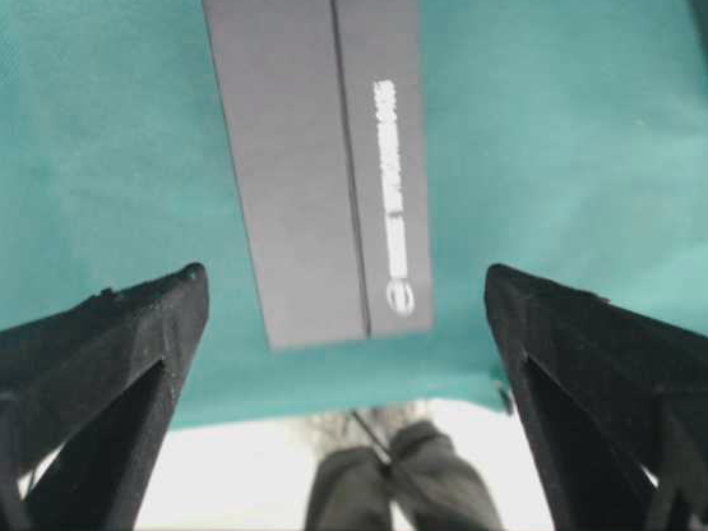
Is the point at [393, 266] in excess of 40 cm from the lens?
no

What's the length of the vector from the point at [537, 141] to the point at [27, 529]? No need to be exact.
about 26 cm

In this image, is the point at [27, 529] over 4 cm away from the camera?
yes

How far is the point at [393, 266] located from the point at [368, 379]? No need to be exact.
about 14 cm

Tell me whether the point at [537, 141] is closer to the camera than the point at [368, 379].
yes

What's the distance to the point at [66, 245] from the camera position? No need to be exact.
about 31 cm

